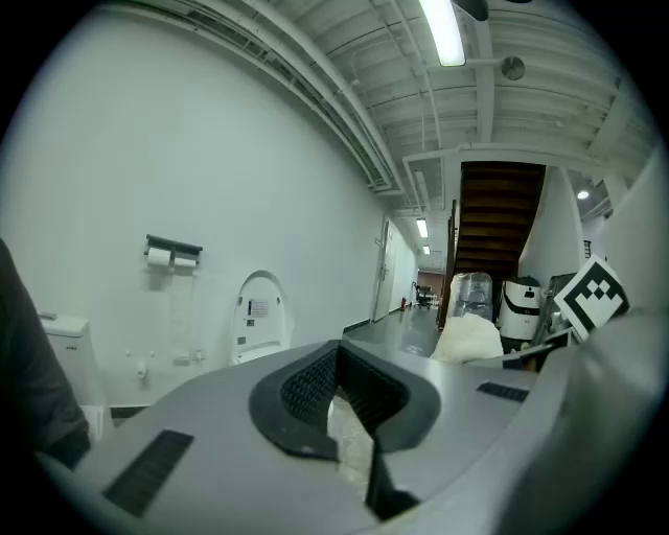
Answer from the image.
Q1. Give me the depth of the surface at <239, 277>.
1: 42 cm
2: 91 cm
A1. 2

Q2. Give me the depth of the surface at <252, 327>.
1: 50 cm
2: 19 cm
3: 31 cm
4: 80 cm
A2. 4

Q3. Give me the depth of the surface at <414, 326>.
1: 280 cm
2: 433 cm
3: 181 cm
4: 117 cm
A3. 1

Q4. Give me the depth of the surface at <402, 277>.
1: 404 cm
2: 228 cm
A4. 1

